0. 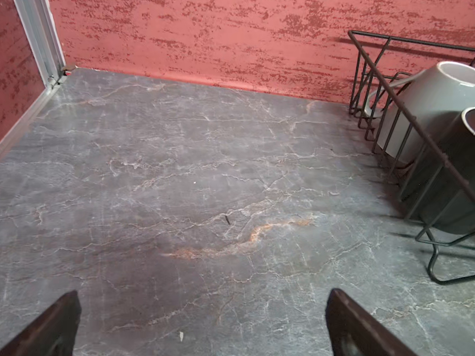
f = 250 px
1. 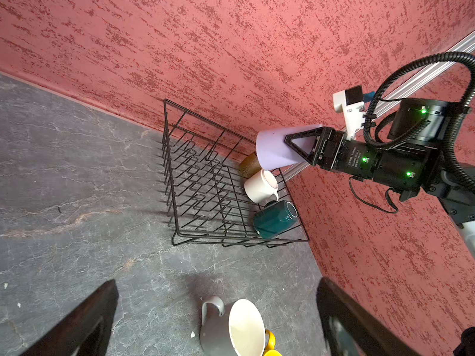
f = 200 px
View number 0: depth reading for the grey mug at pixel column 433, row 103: 285mm.
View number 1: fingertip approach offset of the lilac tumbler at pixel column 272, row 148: 355mm.
